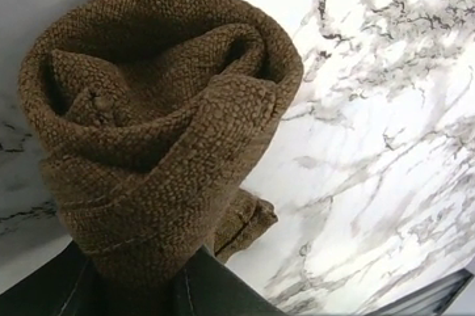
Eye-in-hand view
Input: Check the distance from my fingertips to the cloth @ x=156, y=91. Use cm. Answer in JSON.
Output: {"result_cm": 5.3}
